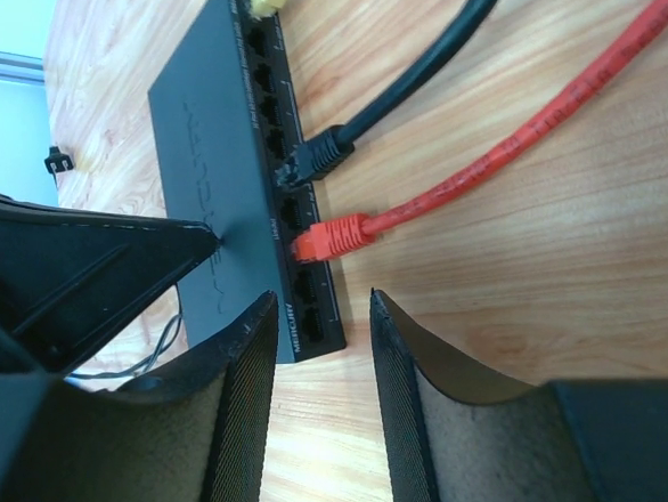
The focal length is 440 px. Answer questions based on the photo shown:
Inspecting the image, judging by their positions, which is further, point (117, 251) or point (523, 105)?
point (117, 251)

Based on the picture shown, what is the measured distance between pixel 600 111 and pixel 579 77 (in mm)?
11

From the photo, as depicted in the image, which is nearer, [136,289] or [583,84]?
[583,84]

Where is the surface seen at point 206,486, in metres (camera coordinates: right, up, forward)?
(-0.019, -0.036, 0.066)

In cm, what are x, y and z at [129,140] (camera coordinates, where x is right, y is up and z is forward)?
(-17.0, 9.1, 36.2)

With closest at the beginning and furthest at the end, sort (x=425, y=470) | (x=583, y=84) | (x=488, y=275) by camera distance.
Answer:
1. (x=425, y=470)
2. (x=583, y=84)
3. (x=488, y=275)

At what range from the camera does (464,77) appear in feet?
0.417

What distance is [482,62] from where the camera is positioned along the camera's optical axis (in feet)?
0.402

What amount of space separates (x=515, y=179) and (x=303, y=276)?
8.5 centimetres

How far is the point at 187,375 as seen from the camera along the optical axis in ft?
0.261

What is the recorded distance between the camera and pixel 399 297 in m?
0.152

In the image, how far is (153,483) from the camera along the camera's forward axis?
0.171ft

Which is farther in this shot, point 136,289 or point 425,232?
point 136,289

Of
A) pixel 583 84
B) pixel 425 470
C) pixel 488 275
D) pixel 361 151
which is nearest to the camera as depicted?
pixel 425 470

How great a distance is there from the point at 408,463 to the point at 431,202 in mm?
71

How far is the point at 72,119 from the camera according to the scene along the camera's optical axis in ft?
1.694

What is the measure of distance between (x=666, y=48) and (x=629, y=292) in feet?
0.172

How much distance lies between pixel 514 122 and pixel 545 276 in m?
0.041

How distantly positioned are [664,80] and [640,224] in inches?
1.20

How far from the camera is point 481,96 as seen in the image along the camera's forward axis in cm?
12.4

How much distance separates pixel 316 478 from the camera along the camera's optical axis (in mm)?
197

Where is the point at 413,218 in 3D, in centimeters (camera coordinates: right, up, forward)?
(2.4, 1.0, 13.7)

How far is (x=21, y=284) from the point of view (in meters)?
0.157
